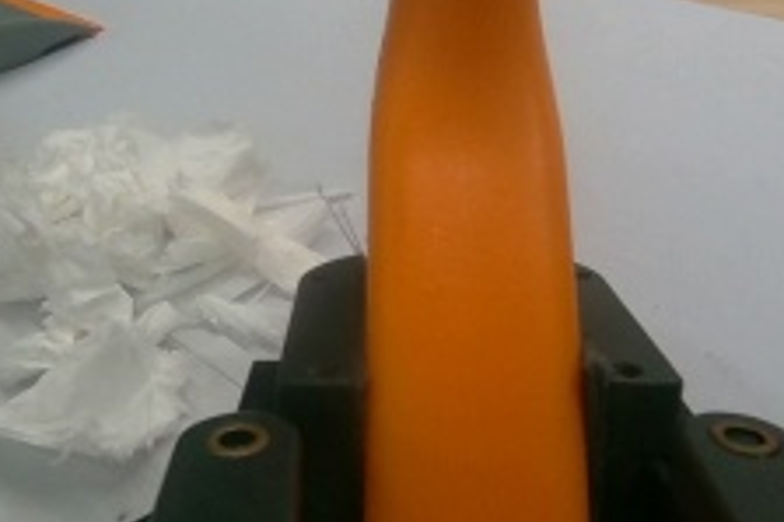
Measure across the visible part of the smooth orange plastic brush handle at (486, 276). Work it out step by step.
Real size: about 2.2 cm
Endpoints: (369, 276), (572, 276)
Apparent size = 572 - 369 = 203 px
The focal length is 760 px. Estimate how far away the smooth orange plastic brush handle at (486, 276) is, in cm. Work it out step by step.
Distance from the camera = focal length * real size / apparent size = 760 * 2.2 / 203 = 8.2 cm
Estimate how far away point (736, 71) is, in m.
0.320
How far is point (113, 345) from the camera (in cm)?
21.1
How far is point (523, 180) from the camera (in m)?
0.085
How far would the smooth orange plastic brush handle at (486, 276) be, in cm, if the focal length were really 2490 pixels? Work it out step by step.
Distance from the camera = focal length * real size / apparent size = 2490 * 2.2 / 203 = 27.0 cm
